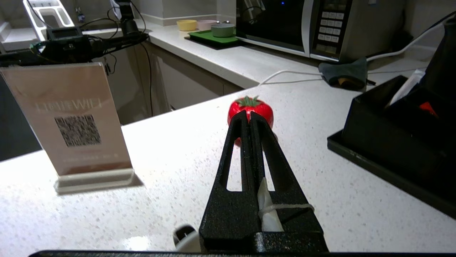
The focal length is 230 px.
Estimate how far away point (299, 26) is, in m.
0.689
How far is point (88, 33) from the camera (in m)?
1.254
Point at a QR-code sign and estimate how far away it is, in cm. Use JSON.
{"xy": [78, 129], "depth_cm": 28.1}
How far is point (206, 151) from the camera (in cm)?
36.3
